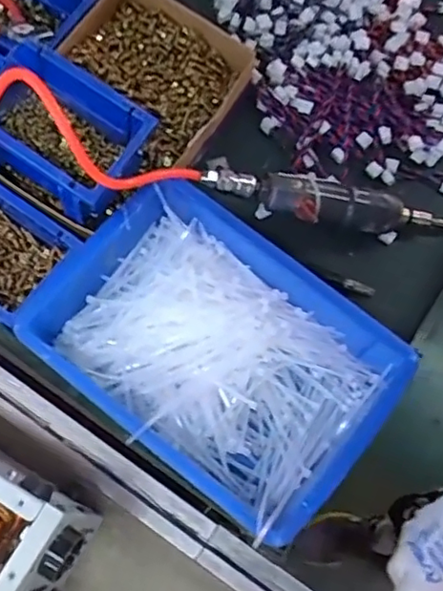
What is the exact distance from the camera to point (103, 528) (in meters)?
0.530

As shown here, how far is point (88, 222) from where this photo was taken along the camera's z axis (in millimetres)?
565

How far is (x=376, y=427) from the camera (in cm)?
49.7

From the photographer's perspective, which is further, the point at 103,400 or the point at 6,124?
the point at 6,124

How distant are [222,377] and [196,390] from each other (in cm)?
2.7

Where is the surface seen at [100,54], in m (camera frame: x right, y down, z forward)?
(-0.126, -0.249, 0.643)

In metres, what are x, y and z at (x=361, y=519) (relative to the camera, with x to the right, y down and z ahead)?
(0.296, 0.474, 1.207)

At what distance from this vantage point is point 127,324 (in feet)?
1.811

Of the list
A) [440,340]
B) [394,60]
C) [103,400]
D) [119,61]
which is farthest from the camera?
[440,340]

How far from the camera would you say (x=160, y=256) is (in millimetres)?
572

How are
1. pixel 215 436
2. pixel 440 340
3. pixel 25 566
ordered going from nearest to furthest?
pixel 25 566, pixel 215 436, pixel 440 340

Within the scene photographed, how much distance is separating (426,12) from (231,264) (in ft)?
1.381

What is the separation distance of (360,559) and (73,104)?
1.054 m

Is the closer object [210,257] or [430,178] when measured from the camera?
[210,257]

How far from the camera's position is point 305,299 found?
1.787 feet

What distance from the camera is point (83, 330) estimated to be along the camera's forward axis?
55.5 cm

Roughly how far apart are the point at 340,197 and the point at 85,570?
0.433m

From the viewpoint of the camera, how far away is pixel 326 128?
0.667 meters

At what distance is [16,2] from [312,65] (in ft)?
1.093

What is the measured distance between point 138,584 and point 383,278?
1.293 feet

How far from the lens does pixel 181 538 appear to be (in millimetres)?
537

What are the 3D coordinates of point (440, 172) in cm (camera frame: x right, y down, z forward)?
(24.3, -13.5, 67.2)

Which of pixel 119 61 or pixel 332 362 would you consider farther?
pixel 119 61
